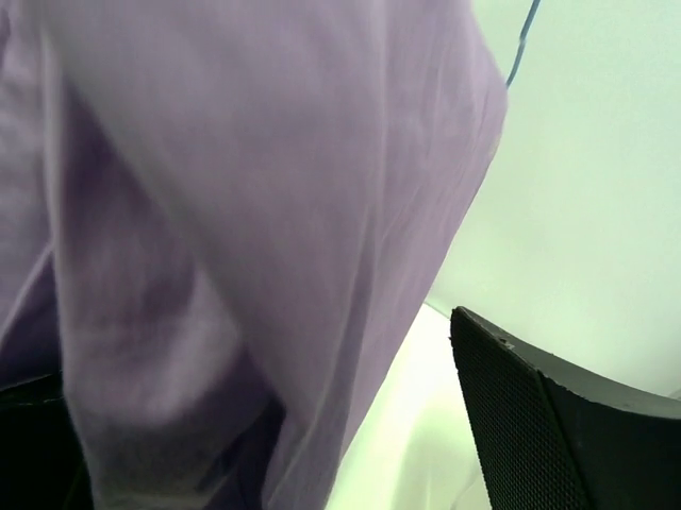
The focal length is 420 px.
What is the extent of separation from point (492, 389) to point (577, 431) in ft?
0.129

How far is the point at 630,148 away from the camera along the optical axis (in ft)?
1.679

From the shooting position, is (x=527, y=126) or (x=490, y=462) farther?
(x=527, y=126)

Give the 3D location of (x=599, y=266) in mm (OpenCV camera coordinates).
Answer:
(366, 11, 583)

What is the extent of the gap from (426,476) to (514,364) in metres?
0.415

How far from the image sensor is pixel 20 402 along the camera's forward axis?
2.74 inches

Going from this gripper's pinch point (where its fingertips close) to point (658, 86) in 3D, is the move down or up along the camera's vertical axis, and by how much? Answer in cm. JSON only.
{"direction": "up", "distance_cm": 21.9}

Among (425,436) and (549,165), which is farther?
(549,165)

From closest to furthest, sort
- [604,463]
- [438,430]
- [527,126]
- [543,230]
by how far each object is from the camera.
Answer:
[604,463] < [438,430] < [527,126] < [543,230]

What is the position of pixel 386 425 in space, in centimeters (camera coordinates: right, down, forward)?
(5.3, 19.2, 47.8)

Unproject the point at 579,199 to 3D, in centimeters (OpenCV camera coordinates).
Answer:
(32.3, -8.0, 55.8)

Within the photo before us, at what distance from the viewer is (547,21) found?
492mm

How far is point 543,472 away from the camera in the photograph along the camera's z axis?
83 millimetres

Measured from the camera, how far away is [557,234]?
588mm

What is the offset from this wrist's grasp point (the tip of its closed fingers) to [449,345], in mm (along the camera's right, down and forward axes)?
(170, 113, 485)

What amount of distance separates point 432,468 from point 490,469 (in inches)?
15.56

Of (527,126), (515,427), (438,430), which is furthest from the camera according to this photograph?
(527,126)

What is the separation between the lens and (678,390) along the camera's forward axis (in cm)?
60.9

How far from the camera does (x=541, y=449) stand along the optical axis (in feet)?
0.276

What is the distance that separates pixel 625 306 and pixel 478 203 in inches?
10.05

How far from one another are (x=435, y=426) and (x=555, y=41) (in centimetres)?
48.8

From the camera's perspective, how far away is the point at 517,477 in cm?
9.5

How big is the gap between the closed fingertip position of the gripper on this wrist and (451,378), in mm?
484

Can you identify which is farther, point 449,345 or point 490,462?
point 449,345

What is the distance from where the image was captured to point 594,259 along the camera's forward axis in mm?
583

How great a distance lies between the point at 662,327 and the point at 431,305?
327 mm

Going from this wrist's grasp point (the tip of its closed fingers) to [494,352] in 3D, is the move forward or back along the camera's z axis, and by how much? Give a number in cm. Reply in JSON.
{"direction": "back", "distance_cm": 4.1}
